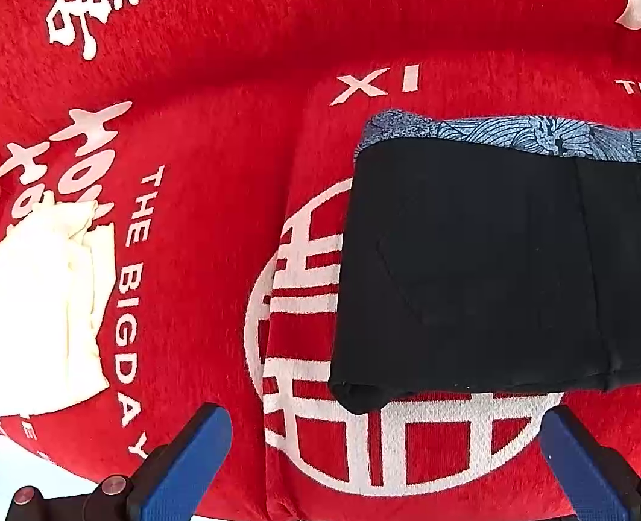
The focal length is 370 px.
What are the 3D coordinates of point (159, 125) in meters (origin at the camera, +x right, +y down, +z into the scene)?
(-0.216, -0.178, 0.437)

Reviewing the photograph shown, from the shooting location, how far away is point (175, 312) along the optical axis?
1.093 ft

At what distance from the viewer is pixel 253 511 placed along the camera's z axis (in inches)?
11.22

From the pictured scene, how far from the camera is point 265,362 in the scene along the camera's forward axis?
30.4 cm

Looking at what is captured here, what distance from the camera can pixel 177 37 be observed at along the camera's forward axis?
1.150ft

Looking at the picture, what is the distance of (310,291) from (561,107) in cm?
30.5

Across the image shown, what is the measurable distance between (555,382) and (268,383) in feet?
0.72

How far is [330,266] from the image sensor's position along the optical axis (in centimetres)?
31.0

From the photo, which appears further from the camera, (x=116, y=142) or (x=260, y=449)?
(x=116, y=142)

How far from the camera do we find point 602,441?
0.20 m

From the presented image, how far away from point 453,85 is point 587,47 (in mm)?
177

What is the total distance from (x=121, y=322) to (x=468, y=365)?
32.4 centimetres

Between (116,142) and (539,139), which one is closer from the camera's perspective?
(539,139)

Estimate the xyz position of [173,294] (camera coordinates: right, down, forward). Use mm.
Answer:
(-142, 30, 339)

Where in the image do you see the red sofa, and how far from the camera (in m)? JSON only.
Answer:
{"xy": [200, 69], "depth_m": 0.394}

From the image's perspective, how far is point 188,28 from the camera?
0.34 meters

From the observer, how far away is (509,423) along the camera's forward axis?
225 mm

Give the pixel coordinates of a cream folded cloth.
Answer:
[31, 310]

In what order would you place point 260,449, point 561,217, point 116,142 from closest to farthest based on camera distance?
point 561,217 → point 260,449 → point 116,142
